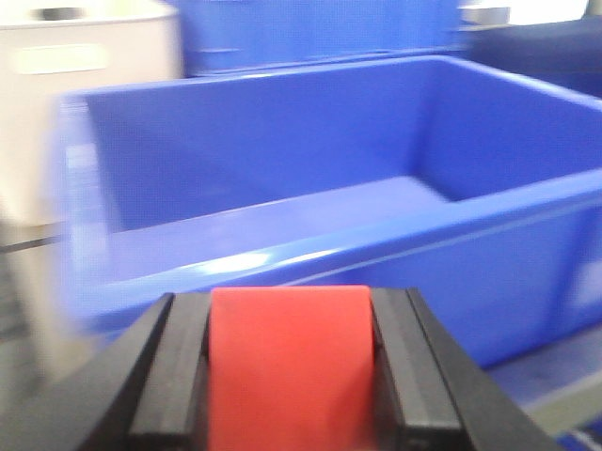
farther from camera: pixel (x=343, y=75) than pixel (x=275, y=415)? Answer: Yes.
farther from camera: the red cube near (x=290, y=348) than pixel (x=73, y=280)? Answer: No.
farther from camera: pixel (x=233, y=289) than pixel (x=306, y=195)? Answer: No.
